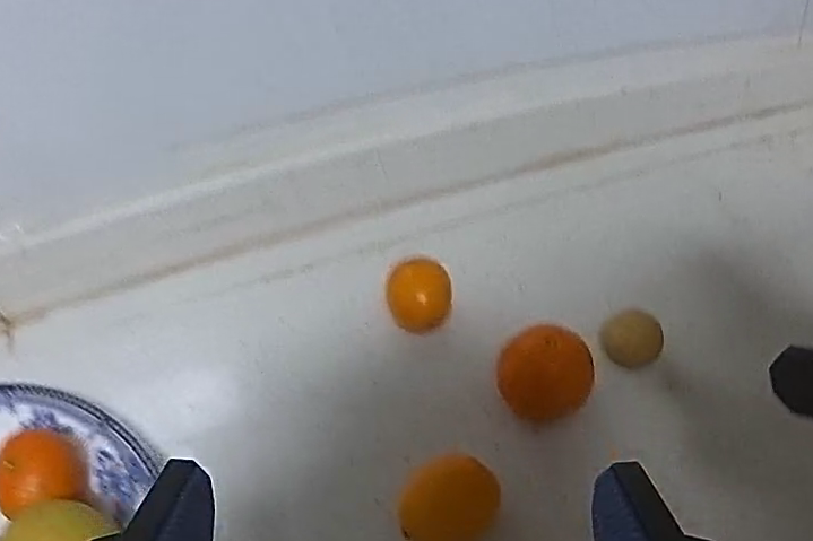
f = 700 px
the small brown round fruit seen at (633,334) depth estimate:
11 inches
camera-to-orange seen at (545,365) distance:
11 inches
